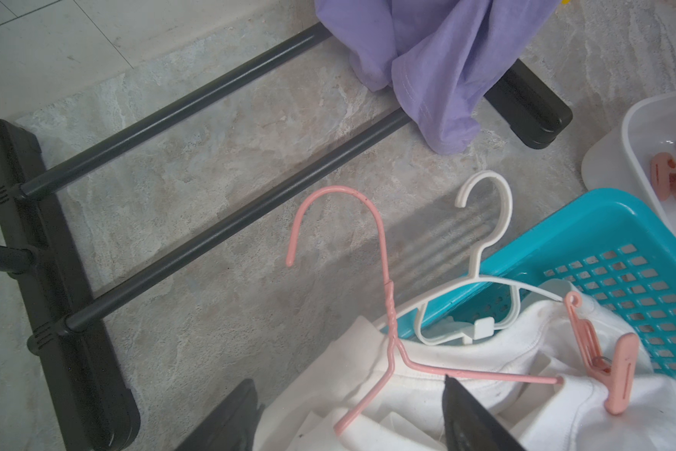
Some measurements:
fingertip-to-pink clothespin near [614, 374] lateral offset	Right by 17.3cm.
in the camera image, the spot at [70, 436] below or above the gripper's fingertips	Below.
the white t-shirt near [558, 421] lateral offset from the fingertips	Right by 14.0cm.
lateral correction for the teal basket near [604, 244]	Right by 21.0cm.
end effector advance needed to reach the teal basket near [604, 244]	12.5cm.
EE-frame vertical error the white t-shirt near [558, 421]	Down by 9.1cm.
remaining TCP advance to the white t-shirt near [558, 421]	4.0cm.
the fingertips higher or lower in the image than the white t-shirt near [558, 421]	Higher.
